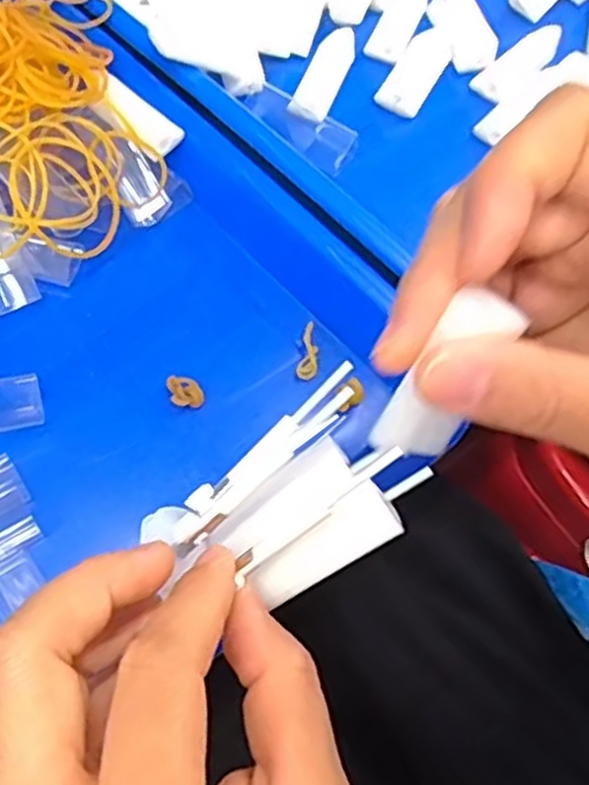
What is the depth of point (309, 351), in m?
0.295
